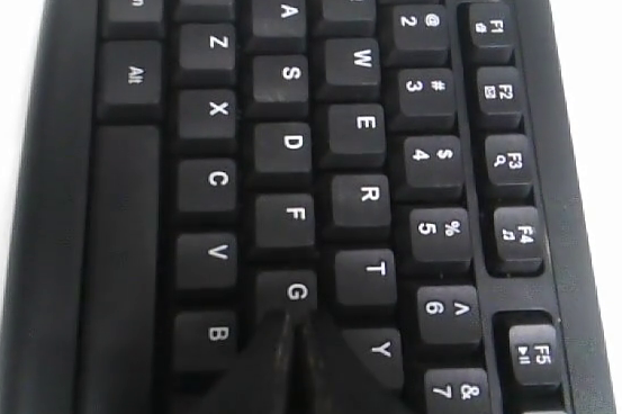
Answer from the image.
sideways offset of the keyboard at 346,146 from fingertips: 1.3 cm to the right
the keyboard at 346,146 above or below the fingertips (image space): above
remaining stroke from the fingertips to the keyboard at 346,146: 3.8 cm
